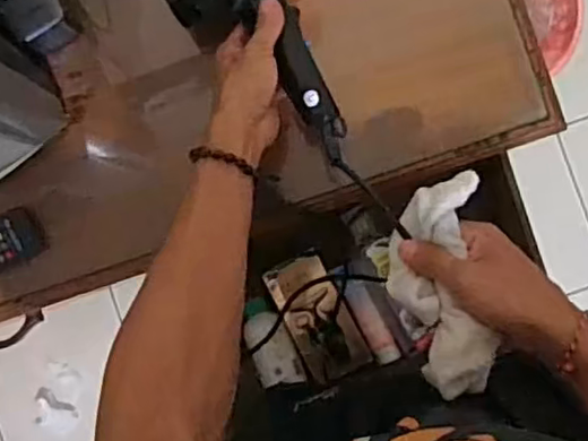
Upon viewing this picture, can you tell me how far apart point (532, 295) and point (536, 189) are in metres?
0.86

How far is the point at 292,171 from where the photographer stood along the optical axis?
2.520 ft

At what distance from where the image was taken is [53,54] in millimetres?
683

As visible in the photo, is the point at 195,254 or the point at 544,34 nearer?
the point at 195,254

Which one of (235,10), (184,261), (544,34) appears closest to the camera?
(184,261)

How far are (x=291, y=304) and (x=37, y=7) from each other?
0.39 m

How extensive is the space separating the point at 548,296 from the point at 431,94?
0.886 ft

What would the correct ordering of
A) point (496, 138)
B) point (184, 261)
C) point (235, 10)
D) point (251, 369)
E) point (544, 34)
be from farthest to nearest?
point (544, 34) → point (251, 369) → point (496, 138) → point (235, 10) → point (184, 261)

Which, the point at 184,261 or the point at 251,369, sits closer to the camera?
the point at 184,261

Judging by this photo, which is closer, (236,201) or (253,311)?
(236,201)

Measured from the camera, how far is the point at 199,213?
0.49m

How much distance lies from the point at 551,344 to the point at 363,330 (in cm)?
32.8

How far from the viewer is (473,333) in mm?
495

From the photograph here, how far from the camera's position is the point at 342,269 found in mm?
783

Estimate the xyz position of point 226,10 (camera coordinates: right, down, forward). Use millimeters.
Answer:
(-57, -176, 608)

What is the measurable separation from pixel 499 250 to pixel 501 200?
0.21 m

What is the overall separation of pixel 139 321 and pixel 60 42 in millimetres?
357

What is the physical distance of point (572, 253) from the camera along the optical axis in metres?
1.31

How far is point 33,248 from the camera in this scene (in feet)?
2.25

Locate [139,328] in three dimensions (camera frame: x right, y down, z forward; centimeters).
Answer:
(-9.4, 6.6, 43.9)

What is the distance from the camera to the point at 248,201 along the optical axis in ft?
1.74

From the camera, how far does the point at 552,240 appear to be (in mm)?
1280

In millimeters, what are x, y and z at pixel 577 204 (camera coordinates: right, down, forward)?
(519, -30, 1334)
